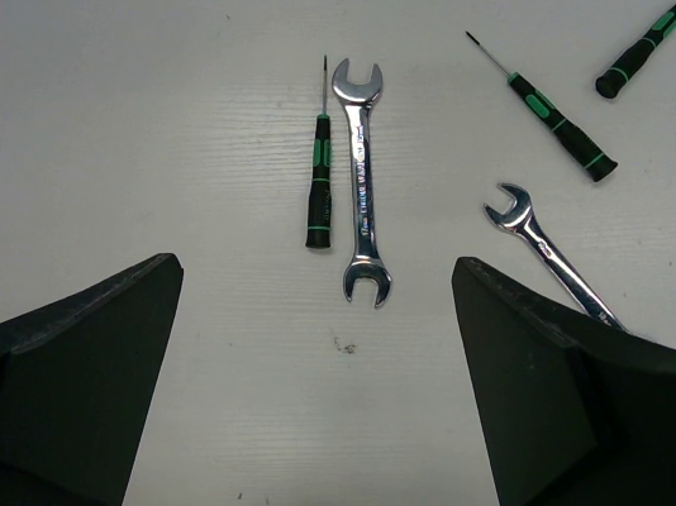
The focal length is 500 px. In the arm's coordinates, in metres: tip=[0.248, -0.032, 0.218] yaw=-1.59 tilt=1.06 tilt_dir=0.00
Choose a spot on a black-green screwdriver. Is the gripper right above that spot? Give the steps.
Black-green screwdriver: pixel (318, 184)
Spot straight below the gripper: (335, 285)
Gap right in the image ≈ -0.012 m
Gap up in the image ≈ 0.070 m
Image right, in the arm's axes = (cos(yaw), sin(yaw)) = (cos(-1.59), sin(-1.59)) = (-0.019, -1.000)
Image up, in the arm's axes = (-sin(yaw), cos(yaw)) = (1.000, -0.019)
Move = gap right × image right + gap up × image up = -0.012 × (-0.019, -1.000) + 0.070 × (1.000, -0.019) = (0.070, 0.011) m
Target = tip + move = (0.248, -0.032) + (0.070, 0.011) = (0.318, -0.021) m
Distance to move = √(0.070² + 0.011²) = 0.071 m
Lined up (within 0.02 m)? 0.071 ≥ 0.02, so no
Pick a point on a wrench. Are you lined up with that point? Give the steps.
Wrench: pixel (361, 184)
Spot straight below the gripper: (335, 285)
Gap right in the image ≈ 0.019 m
Gap up in the image ≈ 0.071 m
Image right, in the arm's axes = (cos(yaw), sin(yaw)) = (cos(-1.59), sin(-1.59)) = (-0.019, -1.000)
Image up, in the arm's axes = (-sin(yaw), cos(yaw)) = (1.000, -0.019)
Move = gap right × image right + gap up × image up = 0.019 × (-0.019, -1.000) + 0.071 × (1.000, -0.019) = (0.071, -0.020) m
Target = tip + move = (0.248, -0.032) + (0.071, -0.020) = (0.319, -0.052) m
Distance to move = √(0.071² + (-0.020)²) = 0.074 m
Lined up (within 0.02 m)? 0.074 ≥ 0.02, so no
